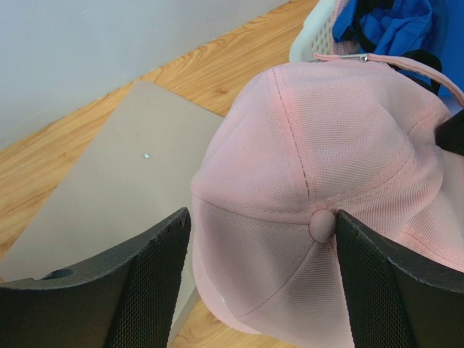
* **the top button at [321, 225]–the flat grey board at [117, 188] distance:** 0.338 m.
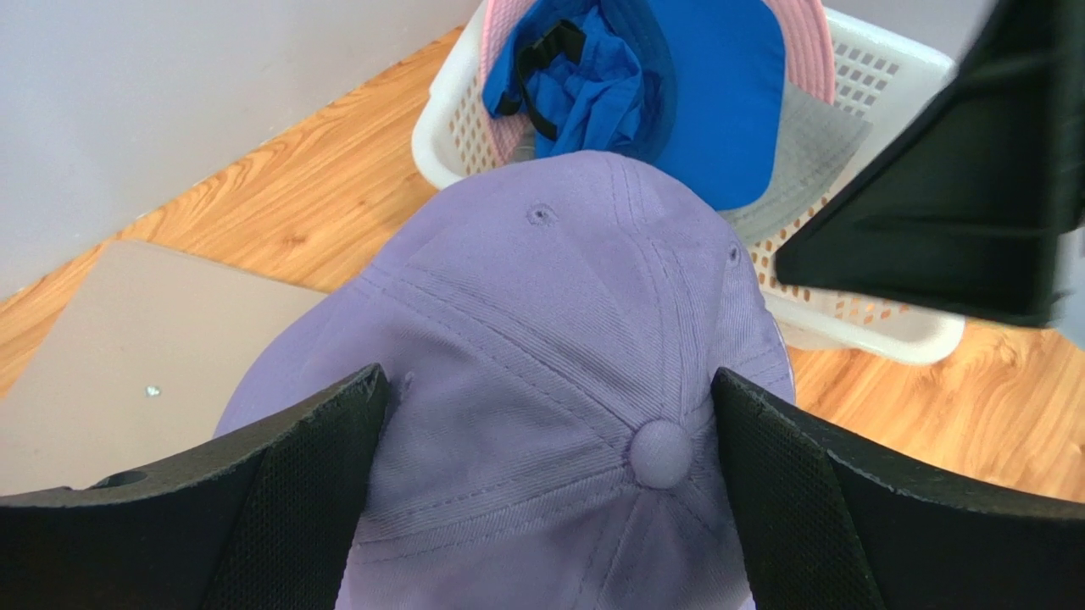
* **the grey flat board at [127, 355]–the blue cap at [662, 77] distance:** 0.419 m.
